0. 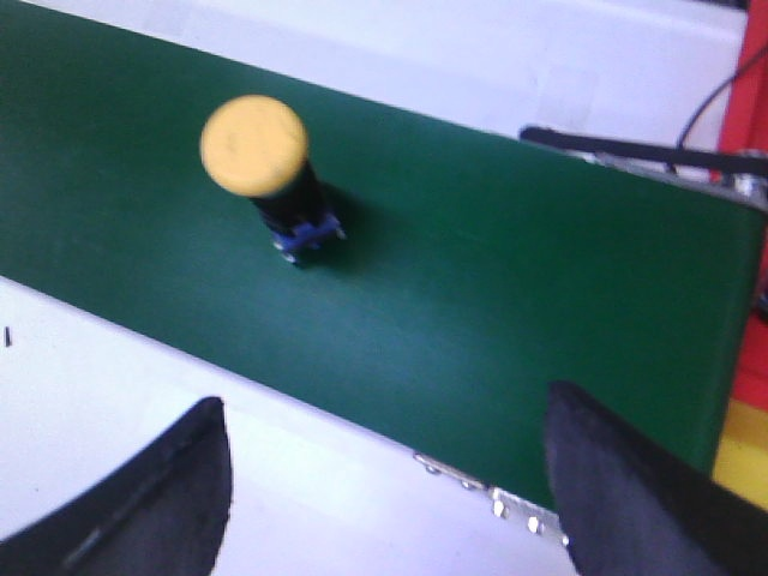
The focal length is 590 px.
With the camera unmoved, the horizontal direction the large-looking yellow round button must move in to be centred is right.
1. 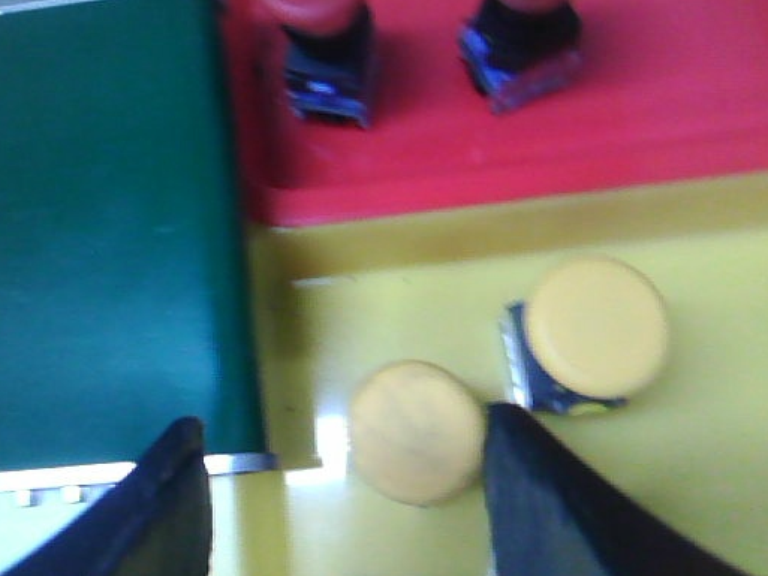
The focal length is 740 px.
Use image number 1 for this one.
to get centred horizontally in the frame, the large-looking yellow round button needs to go left.
